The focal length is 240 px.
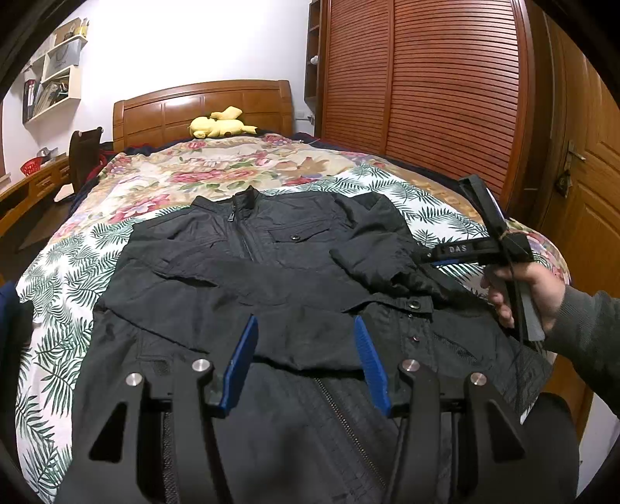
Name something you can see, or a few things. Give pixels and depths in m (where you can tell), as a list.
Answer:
- yellow plush toy (220, 124): 1.413 m
- black zip jacket (271, 278): 0.329 m
- slatted wardrobe (426, 85): 0.731 m
- wooden headboard (202, 104): 1.407 m
- desk (31, 185)

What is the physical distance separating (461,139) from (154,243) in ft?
3.414

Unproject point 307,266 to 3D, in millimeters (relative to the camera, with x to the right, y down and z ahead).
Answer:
(-1, 13, 364)

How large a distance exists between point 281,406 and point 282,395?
0.036ft

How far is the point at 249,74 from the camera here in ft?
4.919

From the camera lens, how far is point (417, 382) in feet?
0.218

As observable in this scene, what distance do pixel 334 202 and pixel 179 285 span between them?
0.396 meters

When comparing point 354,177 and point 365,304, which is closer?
point 365,304

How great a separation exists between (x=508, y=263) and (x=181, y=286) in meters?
0.432

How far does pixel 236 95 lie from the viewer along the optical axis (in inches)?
59.08

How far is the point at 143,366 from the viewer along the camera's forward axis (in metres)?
0.185

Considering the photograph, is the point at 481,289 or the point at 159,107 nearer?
the point at 481,289

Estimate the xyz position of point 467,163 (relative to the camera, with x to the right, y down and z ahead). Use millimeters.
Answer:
(621, -368, 714)

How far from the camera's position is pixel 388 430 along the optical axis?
15.1 cm

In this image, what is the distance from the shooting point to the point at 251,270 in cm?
33.2

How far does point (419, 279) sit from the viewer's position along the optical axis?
285 mm

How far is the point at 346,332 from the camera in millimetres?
237
